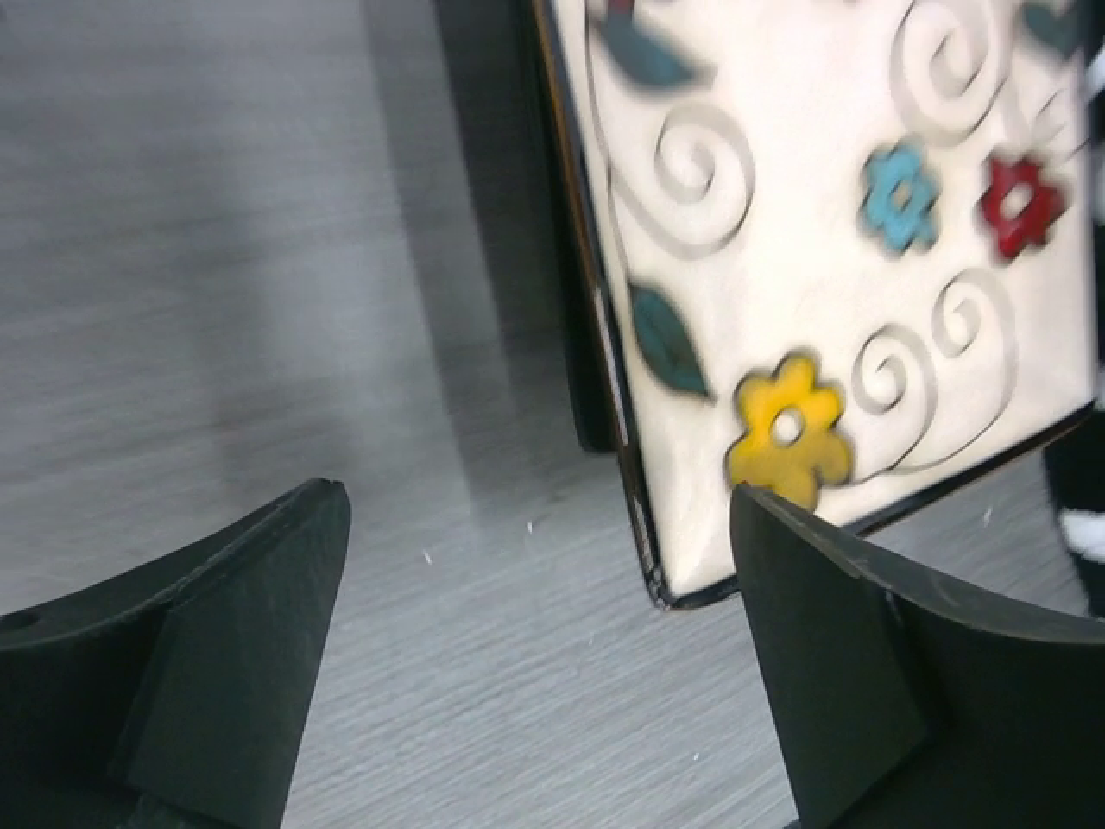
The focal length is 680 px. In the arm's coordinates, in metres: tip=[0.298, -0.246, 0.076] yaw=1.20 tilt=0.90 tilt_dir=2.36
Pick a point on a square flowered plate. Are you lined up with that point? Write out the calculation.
Square flowered plate: at (831, 194)
Going straight down, the gripper lands at: (449, 464)
Offset right in the image: about 0.102 m
Offset up in the image: about 0.080 m
Image right, in the arm's axes = (cos(yaw), sin(yaw)) = (cos(1.20), sin(1.20)) = (0.362, 0.932)
Image up, in the arm's axes = (-sin(yaw), cos(yaw)) = (-0.932, 0.362)
Move = offset right * image right + offset up * image up = 0.102 * (0.362, 0.932) + 0.080 * (-0.932, 0.362) = (-0.038, 0.124) m
New position = tip + move = (0.298, -0.246) + (-0.038, 0.124) = (0.260, -0.122) m
Length of the move = sqrt((-0.038)^2 + 0.124^2) = 0.130 m
Lined up (within 0.02 m)? 0.130 >= 0.02, so no
